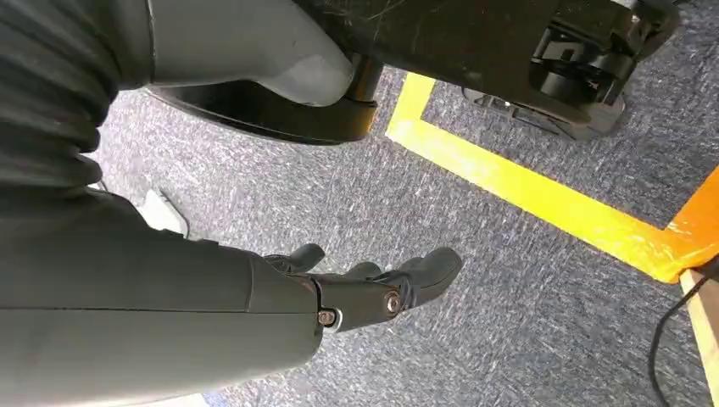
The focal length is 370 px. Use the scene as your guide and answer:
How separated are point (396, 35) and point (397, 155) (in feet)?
2.126

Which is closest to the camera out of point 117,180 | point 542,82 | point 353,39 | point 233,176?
point 353,39

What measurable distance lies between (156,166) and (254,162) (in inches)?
25.99

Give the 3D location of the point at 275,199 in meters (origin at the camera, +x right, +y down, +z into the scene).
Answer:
(-0.239, -0.018, 1.035)

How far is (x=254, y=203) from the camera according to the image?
1.097 meters

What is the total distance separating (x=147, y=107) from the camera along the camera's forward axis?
1.498m

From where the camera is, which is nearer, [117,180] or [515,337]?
[515,337]

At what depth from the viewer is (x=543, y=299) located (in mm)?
617

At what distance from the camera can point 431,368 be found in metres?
0.760

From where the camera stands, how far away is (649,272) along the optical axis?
52.5 centimetres

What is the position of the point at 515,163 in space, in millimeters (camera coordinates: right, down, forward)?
(266, -73, 628)

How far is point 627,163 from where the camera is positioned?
20.92 inches

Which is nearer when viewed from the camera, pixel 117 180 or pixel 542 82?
pixel 542 82

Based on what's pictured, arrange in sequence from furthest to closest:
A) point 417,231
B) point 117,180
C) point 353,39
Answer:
1. point 117,180
2. point 417,231
3. point 353,39

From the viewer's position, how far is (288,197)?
0.996 m

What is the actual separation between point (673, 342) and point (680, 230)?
16.4cm

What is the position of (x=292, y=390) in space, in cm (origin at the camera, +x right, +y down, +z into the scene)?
(-19.1, 52.6, 104.0)

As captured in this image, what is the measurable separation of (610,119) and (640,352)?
34.8 centimetres

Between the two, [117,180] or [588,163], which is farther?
[117,180]

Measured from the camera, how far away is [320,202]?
0.924 metres

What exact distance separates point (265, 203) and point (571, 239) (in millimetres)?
777

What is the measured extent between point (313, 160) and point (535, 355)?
0.638 metres

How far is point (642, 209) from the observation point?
1.720ft
